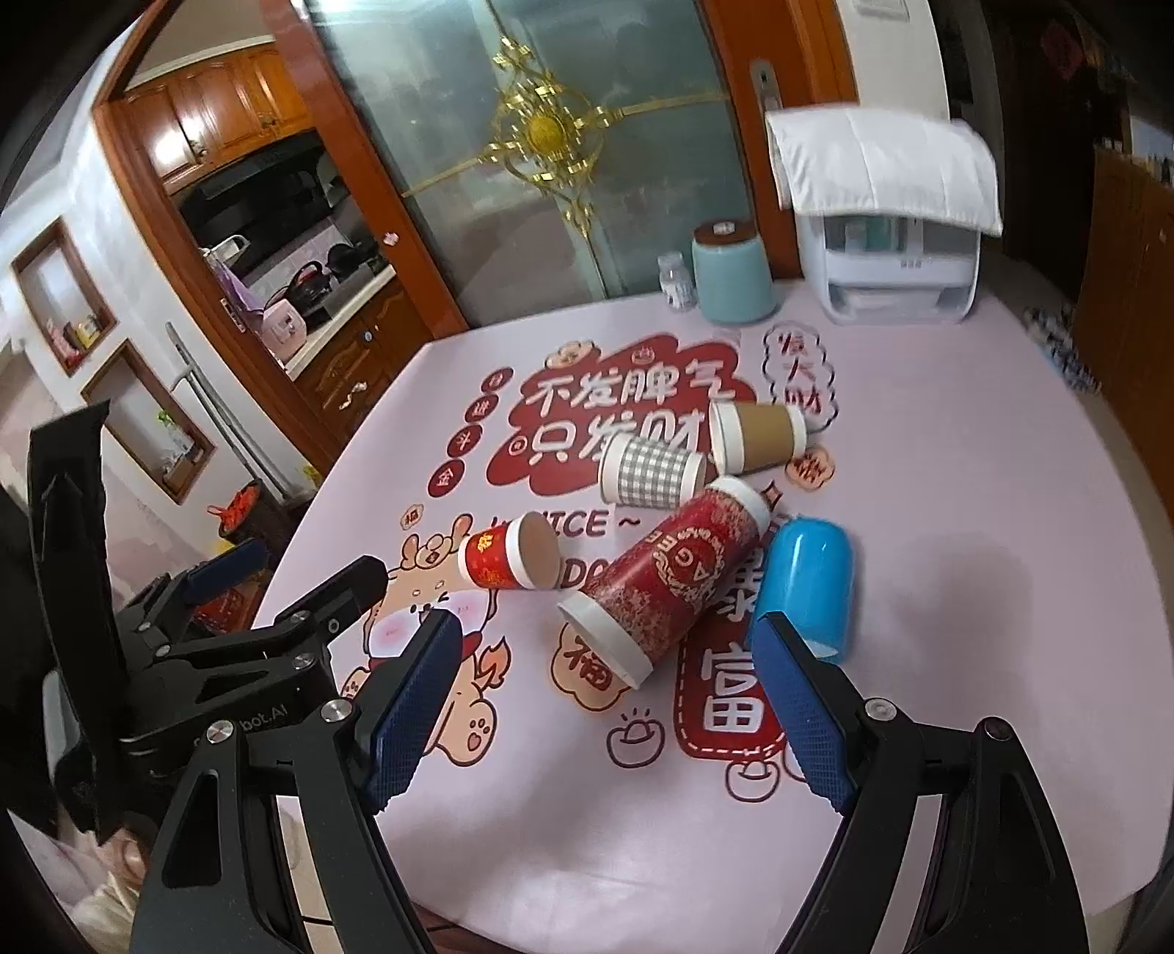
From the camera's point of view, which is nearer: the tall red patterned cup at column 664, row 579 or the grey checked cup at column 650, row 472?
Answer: the tall red patterned cup
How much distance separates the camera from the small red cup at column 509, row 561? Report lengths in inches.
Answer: approx. 14.9 in
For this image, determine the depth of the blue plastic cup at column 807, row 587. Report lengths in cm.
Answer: approx. 28.4 cm
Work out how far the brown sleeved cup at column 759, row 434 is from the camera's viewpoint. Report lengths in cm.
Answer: approx. 39.0 cm
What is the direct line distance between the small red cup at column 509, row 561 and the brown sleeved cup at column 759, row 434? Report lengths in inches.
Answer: approx. 9.8 in
